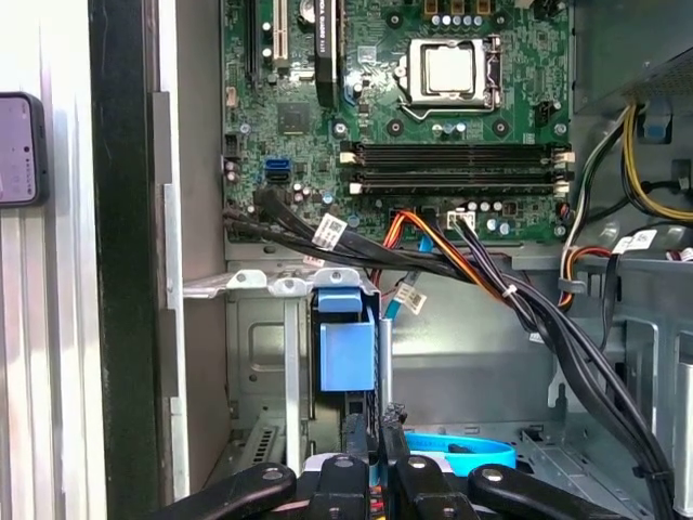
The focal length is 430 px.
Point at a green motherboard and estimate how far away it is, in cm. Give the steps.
Position in the image: (279, 124)
Edge pixels: (224, 121), (567, 121)
Apparent span = 567 - 224 = 343 px
True span: about 24.3 cm
Distance = focal length * true span / apparent span = 430 * 24.3 / 343 = 30.5 cm
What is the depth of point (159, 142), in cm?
14.7
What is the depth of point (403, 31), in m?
0.298
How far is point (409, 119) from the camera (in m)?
0.300
